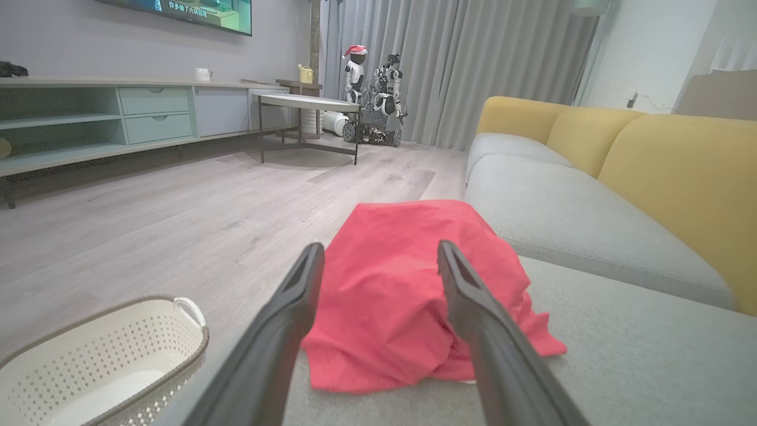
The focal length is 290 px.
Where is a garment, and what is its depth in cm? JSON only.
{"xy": [382, 344], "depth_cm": 23.6}
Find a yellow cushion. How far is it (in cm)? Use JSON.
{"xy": [587, 128], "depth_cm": 167.9}
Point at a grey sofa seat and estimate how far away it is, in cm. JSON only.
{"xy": [569, 223], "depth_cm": 68.2}
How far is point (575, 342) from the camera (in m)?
0.303
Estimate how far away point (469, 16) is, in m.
3.114
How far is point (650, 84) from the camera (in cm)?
167.6
